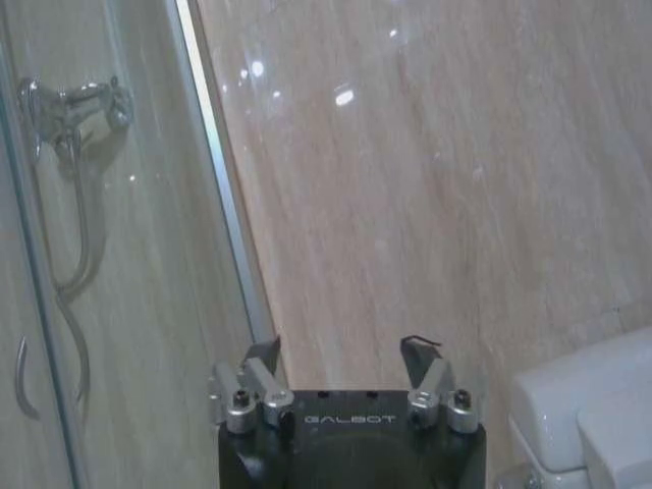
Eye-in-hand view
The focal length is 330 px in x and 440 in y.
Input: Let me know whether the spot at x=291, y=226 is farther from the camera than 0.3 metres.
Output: yep
